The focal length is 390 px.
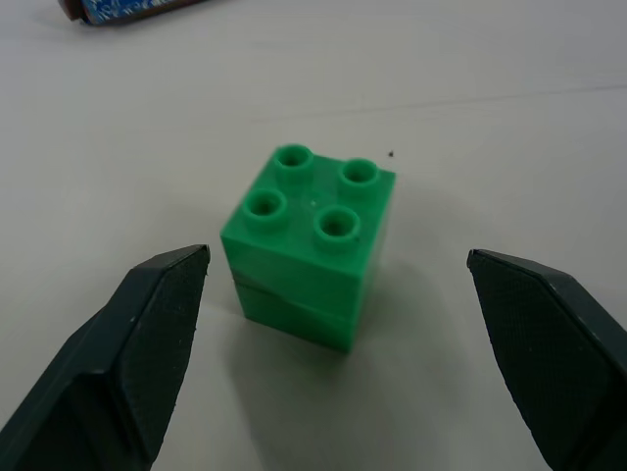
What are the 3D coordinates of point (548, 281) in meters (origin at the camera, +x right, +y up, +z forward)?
(0.044, -0.008, 0.071)

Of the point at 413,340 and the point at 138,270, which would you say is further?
the point at 413,340

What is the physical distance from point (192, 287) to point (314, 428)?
4.6 centimetres

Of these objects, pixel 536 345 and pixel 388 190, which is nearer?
pixel 536 345

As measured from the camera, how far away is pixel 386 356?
105 millimetres

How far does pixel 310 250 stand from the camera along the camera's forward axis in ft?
0.287

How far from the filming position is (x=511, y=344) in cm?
8.0

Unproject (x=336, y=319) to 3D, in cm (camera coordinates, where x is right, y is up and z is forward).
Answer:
(0.6, -2.1, 9.7)

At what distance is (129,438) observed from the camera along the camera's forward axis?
0.062m

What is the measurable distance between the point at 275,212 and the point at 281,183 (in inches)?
0.56

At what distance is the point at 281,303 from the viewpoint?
0.102m

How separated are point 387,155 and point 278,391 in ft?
0.327

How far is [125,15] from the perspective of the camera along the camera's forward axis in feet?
0.824

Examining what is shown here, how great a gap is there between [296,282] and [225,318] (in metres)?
0.033

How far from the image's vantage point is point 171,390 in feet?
0.239

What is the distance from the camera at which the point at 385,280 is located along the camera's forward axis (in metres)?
0.118

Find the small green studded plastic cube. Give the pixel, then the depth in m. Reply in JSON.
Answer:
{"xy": [312, 240], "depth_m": 0.089}
